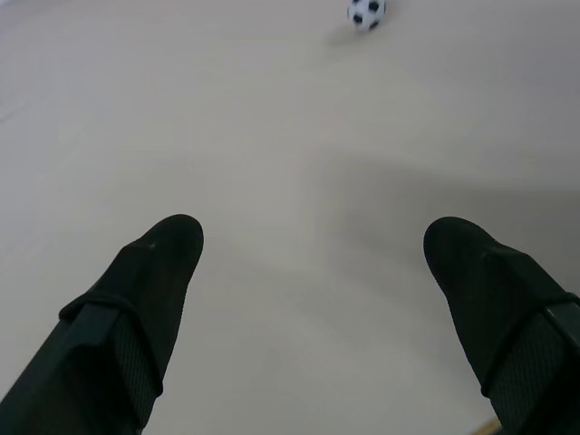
(1) Compared with the ball located at (367,14), is the spot at pixel (562,291) closer to the camera?
Solution: Yes
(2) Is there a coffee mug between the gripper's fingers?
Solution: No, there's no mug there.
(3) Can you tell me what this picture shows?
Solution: Two dark gripper fingers reach over a plain, pale surface, with a small black-and-white ball patterned like a soccer ball near the top edge.
(4) Could you tell me how far apart the spot at pixel (557,303) and the ball located at (367,14) really are? In cm, please. Tell me briefly.
Solution: About 24.9 cm apart.
